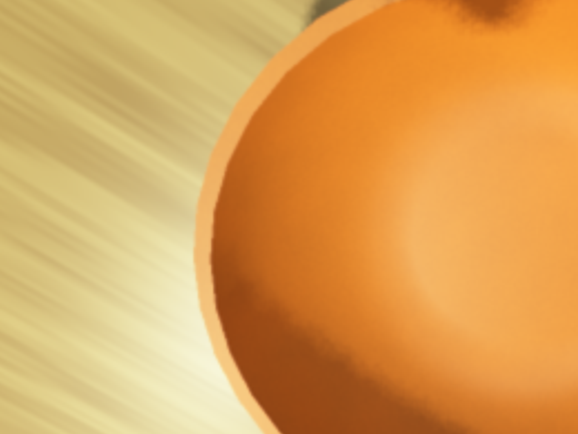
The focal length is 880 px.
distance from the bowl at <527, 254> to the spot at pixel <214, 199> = 6.2 centimeters
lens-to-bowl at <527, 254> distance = 17.2 centimeters
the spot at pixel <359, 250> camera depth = 18.1 centimeters
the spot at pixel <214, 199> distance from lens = 15.7 centimeters
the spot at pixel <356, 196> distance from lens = 17.6 centimeters
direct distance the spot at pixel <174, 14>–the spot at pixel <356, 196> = 4.8 centimeters
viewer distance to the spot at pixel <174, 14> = 17.8 centimeters
